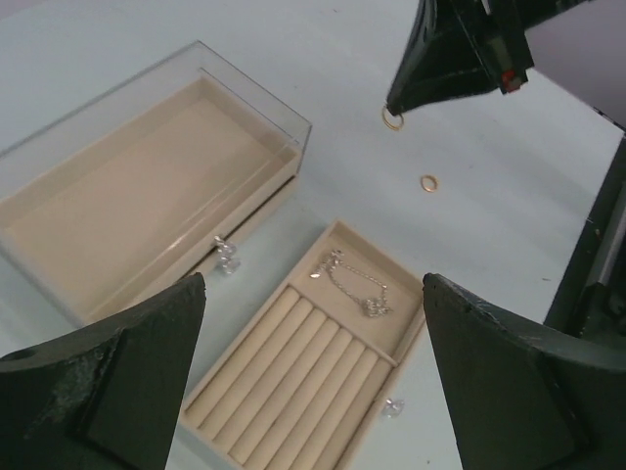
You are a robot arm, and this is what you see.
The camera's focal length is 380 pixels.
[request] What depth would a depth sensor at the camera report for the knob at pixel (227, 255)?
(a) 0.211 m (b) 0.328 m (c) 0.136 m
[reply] b
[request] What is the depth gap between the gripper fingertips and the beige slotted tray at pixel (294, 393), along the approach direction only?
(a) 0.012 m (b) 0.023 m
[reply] b
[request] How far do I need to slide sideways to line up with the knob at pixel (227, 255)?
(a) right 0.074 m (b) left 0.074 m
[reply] b
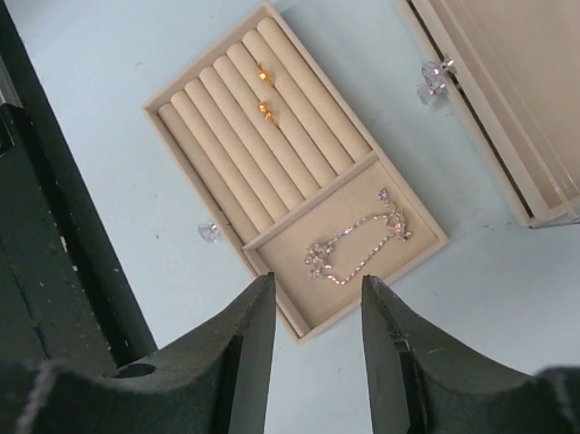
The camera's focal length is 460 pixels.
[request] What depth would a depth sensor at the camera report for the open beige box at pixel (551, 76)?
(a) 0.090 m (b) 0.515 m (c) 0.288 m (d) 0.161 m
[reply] c
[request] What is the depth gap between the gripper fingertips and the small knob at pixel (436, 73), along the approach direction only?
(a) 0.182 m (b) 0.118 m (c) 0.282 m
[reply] a
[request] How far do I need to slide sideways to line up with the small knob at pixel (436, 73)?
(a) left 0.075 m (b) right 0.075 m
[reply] b
